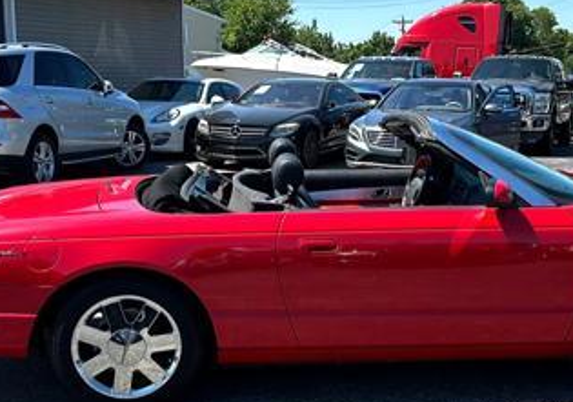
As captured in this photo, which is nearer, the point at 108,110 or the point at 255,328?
the point at 255,328

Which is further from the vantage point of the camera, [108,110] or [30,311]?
[108,110]

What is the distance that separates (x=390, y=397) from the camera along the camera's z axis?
175 inches

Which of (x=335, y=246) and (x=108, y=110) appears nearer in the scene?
(x=335, y=246)

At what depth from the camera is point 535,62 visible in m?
19.5

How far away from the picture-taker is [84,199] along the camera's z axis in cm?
476

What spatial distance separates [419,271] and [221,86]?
1400 cm

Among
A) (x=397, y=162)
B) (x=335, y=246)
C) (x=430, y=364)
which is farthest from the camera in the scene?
(x=397, y=162)

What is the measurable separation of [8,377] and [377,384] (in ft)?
6.39

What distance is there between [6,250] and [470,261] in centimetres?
212

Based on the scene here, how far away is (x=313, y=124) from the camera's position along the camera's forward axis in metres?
14.5

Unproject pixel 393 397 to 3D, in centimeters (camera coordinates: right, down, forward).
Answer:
(53, 97, 444)

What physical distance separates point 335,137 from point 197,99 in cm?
332

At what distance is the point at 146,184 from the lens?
5.13 metres

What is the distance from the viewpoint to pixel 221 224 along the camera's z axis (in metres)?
4.23

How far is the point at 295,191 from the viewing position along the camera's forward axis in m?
4.53

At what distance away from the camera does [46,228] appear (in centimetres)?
427

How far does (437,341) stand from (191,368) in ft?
3.79

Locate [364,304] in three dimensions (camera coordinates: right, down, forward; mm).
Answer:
(362, 480, 4194)

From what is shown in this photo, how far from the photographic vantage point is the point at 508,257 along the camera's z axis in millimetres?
4183

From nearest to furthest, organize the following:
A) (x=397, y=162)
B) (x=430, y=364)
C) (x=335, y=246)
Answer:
(x=335, y=246) < (x=430, y=364) < (x=397, y=162)

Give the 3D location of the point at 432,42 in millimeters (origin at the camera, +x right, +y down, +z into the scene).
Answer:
(4346, -4704, 27372)

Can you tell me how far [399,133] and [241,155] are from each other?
30.2ft
